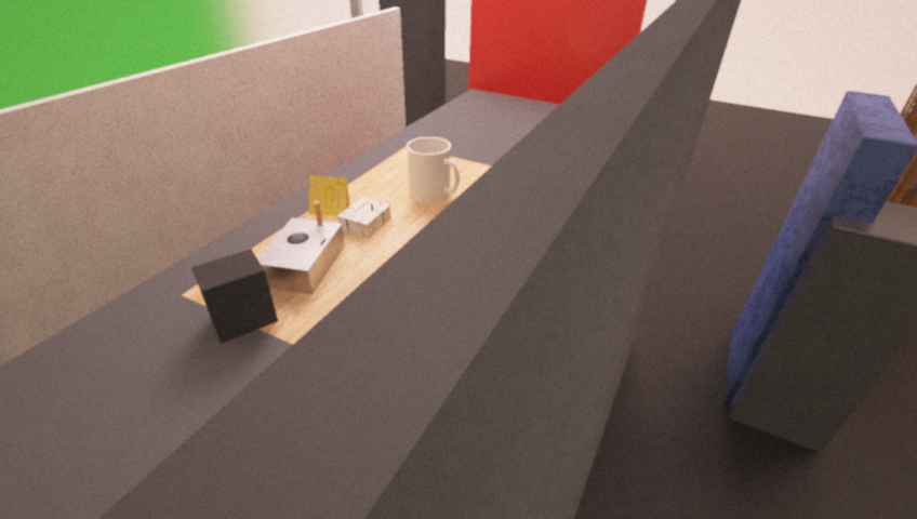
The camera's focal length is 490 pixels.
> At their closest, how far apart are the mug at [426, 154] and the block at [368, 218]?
0.085 m.
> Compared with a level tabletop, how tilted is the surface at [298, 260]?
0 deg.
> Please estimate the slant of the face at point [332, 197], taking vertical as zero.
30 deg.
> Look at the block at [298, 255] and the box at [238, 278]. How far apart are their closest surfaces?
0.025 m.
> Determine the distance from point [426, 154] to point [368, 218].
0.180 m.
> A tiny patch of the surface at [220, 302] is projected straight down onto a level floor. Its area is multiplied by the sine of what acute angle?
0 deg.
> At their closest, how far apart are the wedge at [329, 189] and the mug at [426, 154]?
0.130 m.
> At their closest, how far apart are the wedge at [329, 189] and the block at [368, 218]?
0.020 m.
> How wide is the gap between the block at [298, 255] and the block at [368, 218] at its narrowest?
0.040 m.
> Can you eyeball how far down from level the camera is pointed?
36 deg.
